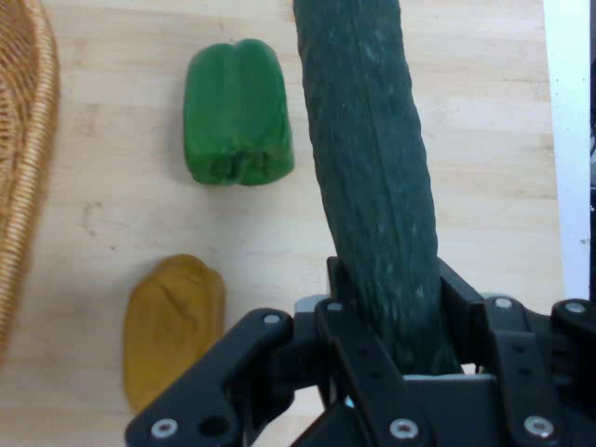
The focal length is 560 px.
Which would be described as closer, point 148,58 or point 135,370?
point 135,370

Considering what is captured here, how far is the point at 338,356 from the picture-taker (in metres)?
0.120

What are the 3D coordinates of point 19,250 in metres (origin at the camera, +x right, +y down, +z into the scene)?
(-0.135, 0.014, 0.275)

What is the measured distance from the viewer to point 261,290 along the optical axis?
1.148ft

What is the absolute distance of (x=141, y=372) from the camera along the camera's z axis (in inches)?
12.00

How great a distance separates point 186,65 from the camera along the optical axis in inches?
15.13

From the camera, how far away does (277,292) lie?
351mm

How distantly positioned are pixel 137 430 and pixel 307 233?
26.6 cm

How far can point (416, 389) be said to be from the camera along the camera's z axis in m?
0.115

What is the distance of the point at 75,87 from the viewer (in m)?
0.373

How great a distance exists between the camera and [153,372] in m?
0.304

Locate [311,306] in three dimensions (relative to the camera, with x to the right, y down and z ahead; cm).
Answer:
(0.4, 2.4, 16.2)

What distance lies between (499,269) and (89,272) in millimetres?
256

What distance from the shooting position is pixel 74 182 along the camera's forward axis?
356 mm

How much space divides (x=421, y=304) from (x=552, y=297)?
0.241 m

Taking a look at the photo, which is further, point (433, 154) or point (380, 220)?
point (433, 154)

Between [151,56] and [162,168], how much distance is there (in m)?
0.081

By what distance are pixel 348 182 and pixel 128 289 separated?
0.215m

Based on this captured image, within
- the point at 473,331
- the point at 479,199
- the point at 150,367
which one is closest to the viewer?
the point at 473,331

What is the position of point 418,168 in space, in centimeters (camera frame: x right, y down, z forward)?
(3.6, -1.6, 17.0)

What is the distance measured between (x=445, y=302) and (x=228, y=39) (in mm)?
286

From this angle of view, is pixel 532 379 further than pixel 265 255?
No

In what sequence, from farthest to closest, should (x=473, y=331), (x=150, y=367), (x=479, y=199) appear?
(x=479, y=199) → (x=150, y=367) → (x=473, y=331)
